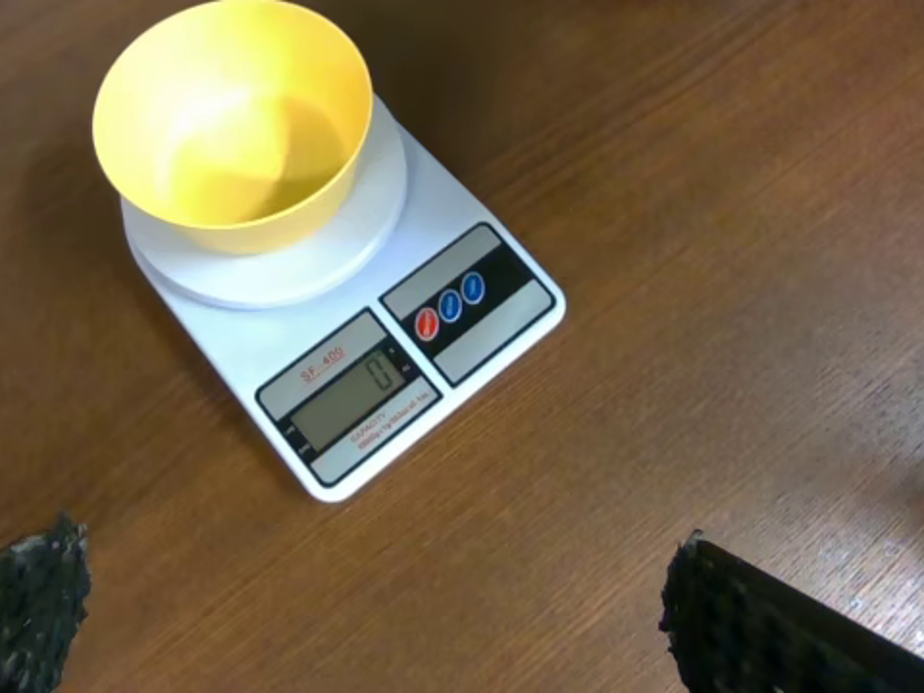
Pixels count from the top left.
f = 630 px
For a straight-on approach to the bowl located at 233,124, shift the end effector 8 centimetres to the left and 4 centimetres up.
Only counting the approach direction, the bowl located at 233,124 is forward of the fingertip plane by 26 centimetres.
